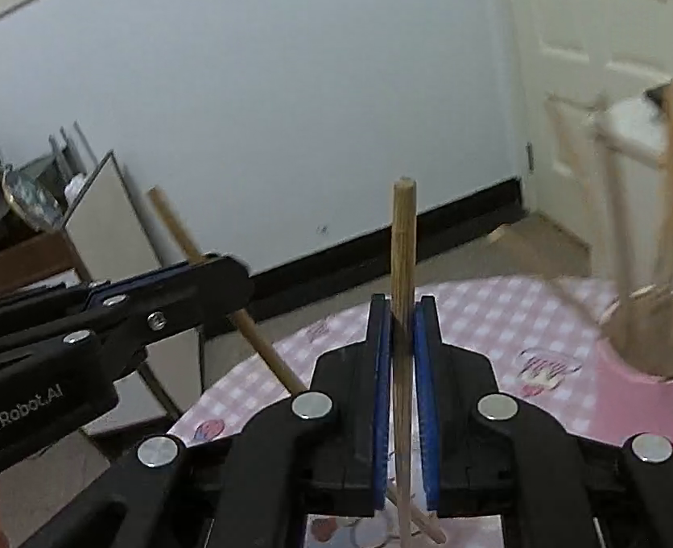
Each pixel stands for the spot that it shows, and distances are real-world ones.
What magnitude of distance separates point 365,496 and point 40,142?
1703mm

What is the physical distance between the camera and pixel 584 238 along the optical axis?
5.075ft

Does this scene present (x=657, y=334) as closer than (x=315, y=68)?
Yes

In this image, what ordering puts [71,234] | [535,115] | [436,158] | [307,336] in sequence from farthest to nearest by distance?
1. [436,158]
2. [535,115]
3. [71,234]
4. [307,336]

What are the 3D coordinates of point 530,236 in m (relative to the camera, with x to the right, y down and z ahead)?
(0.700, -0.124, 1.711)

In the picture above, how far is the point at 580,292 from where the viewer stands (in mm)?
431

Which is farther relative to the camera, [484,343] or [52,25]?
[52,25]

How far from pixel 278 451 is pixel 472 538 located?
27.1 centimetres

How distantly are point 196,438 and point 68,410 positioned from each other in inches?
14.02

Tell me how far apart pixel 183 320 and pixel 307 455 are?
7.9cm

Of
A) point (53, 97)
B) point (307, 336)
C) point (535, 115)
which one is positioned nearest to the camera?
point (307, 336)

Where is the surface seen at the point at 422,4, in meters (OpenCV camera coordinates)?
(0.266, -0.867, 1.427)

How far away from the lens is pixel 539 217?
178.4 cm

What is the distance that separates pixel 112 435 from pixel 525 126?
168.5cm

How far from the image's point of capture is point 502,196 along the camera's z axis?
183.9 centimetres

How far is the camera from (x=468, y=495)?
0.071m

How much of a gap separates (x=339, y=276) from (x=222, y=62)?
854mm

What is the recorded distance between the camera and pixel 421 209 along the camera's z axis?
1.814 metres

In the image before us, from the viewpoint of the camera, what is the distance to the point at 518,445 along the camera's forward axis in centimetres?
7.3

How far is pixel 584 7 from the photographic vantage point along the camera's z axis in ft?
3.475

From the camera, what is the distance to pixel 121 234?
1.307m

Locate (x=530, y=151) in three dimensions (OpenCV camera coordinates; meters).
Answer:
(0.702, -0.433, 1.664)
